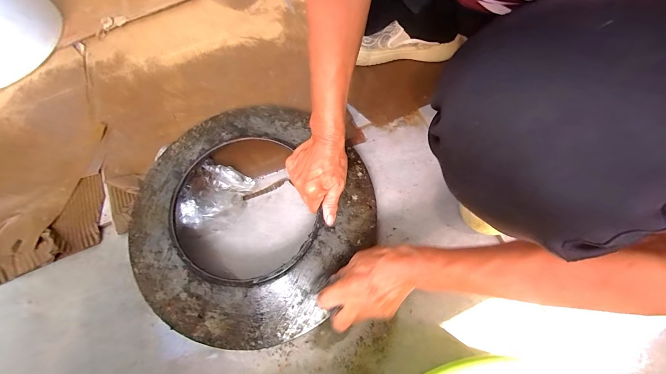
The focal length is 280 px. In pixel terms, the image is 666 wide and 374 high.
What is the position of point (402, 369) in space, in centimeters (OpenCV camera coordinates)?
(9.2, 24.2, 37.7)

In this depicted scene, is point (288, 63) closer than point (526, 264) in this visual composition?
No

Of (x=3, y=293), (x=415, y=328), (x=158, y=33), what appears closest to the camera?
(x=415, y=328)

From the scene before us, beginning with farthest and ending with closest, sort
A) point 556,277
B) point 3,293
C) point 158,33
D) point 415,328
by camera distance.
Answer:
point 158,33 → point 3,293 → point 415,328 → point 556,277

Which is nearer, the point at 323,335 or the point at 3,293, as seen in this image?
the point at 323,335

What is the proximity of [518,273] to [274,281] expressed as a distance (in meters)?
0.278

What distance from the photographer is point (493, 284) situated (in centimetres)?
27.0

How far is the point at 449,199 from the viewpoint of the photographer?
451 mm

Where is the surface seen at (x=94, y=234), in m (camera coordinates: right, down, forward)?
(-0.384, 0.076, 0.458)

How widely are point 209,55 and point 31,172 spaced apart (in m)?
0.365

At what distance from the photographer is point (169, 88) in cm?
54.0

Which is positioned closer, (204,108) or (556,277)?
(556,277)

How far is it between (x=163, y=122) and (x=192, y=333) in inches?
14.29

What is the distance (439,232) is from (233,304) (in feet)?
1.028

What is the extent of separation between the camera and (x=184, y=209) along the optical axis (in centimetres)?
42.1

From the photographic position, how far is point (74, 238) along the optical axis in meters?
0.449

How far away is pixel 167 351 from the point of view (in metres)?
0.396

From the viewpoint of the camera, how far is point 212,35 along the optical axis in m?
0.592

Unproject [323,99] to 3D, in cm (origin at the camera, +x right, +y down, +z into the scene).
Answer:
(-1.1, -11.0, 35.9)

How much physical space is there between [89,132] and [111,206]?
0.510 ft

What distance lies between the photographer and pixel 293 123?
479 millimetres

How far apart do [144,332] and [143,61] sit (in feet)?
1.631

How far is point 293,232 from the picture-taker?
45.3cm
